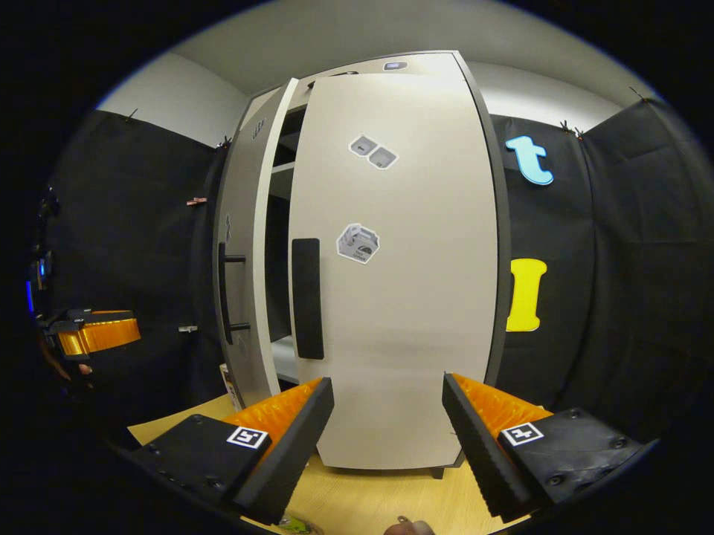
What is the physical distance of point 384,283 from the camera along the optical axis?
0.643ft

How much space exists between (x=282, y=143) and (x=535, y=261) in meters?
0.586

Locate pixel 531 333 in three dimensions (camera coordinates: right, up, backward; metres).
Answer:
(0.444, -0.192, -0.466)

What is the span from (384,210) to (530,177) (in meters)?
0.487

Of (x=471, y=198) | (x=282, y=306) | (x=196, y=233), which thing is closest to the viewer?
(x=471, y=198)

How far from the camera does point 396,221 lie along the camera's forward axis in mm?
190

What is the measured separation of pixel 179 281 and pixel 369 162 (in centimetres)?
88.7

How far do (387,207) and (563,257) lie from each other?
0.519 metres

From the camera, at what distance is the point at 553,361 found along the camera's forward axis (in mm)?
440

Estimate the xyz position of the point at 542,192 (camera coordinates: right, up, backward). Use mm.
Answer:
(435, 210, -411)

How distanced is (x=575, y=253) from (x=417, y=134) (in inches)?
20.98

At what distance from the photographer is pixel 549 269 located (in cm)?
43.2

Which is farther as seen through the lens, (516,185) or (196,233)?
(196,233)

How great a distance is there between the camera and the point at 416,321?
190 millimetres

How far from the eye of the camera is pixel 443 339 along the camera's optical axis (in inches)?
7.25

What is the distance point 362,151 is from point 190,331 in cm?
94.5

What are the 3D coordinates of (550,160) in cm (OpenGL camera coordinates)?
(46.8, 31.4, -38.2)

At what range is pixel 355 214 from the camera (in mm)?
200

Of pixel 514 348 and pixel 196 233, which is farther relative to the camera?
pixel 196 233

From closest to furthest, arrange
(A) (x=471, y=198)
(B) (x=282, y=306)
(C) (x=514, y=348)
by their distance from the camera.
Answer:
(A) (x=471, y=198) → (B) (x=282, y=306) → (C) (x=514, y=348)

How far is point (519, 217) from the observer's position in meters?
0.444

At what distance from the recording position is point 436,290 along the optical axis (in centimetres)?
18.4
